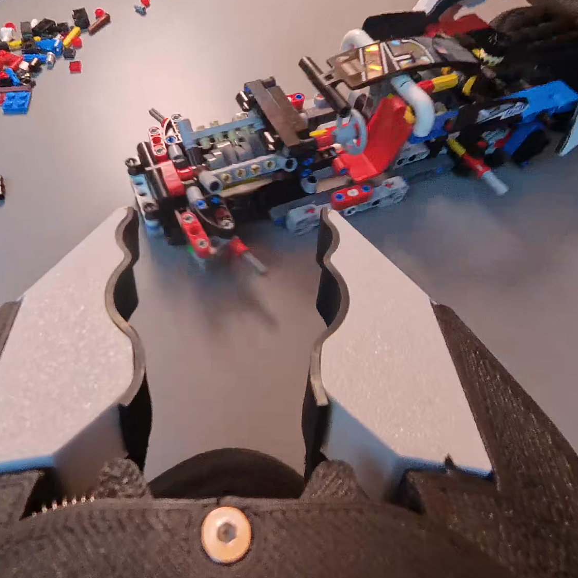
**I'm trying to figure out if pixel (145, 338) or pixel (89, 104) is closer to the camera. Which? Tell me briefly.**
Pixel (145, 338), by the look of it.

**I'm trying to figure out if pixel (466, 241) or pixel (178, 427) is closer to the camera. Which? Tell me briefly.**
Pixel (178, 427), by the look of it.

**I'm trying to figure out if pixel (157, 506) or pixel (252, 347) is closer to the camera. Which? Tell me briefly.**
Pixel (157, 506), by the look of it.

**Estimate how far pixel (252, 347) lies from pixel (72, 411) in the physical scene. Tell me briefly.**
Somewhere around 137 millimetres.

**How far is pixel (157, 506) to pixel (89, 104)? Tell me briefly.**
~283 millimetres

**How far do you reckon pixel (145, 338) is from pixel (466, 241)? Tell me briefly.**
About 181 millimetres.

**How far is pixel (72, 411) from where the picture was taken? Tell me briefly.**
About 66 millimetres.

